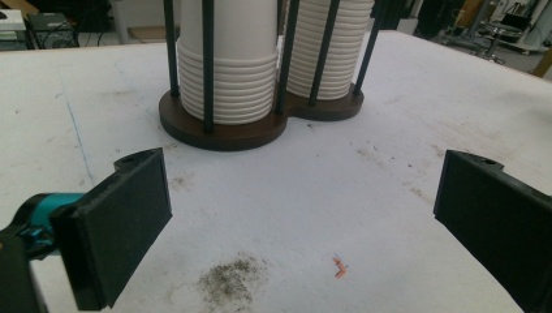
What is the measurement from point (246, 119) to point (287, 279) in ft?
0.404

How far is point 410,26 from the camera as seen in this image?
2393mm

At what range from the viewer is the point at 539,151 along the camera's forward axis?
27.1cm

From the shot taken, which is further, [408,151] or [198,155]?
[408,151]

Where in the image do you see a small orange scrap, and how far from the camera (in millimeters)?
[339,266], 142 millimeters

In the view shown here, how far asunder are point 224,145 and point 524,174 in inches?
9.73

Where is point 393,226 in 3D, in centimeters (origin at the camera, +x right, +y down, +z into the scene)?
(7.1, 4.2, 16.9)

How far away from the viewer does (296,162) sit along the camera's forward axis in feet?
0.677

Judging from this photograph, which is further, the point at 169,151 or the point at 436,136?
the point at 436,136

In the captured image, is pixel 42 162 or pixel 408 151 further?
pixel 408 151

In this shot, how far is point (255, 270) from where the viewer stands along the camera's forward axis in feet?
0.441

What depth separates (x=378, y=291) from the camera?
0.134m

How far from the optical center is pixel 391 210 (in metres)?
0.180

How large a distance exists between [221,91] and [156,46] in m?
0.226

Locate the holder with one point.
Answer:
(224, 131)

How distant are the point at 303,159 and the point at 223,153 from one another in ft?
0.194

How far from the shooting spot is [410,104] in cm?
31.9

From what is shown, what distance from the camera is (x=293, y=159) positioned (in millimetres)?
209

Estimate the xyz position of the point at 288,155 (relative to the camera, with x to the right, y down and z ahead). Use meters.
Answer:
(0.009, 0.000, 0.212)
